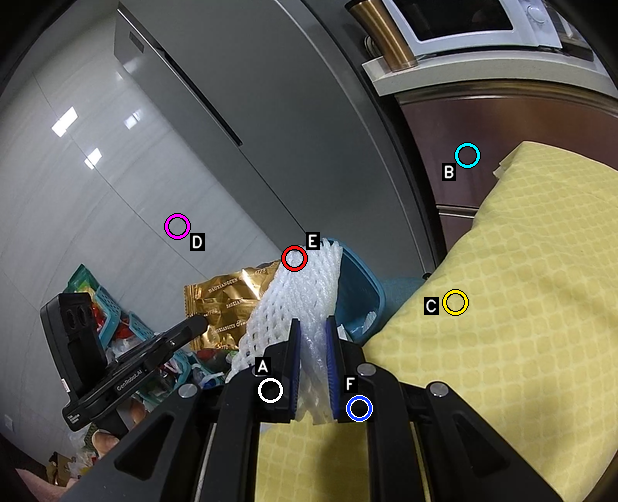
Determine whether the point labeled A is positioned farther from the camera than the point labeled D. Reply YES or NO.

NO

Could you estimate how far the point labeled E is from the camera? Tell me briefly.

17.5 cm or so.

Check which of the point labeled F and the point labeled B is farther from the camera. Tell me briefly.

The point labeled B is deeper.

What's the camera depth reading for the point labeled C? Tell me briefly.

Approximately 13.0 cm.

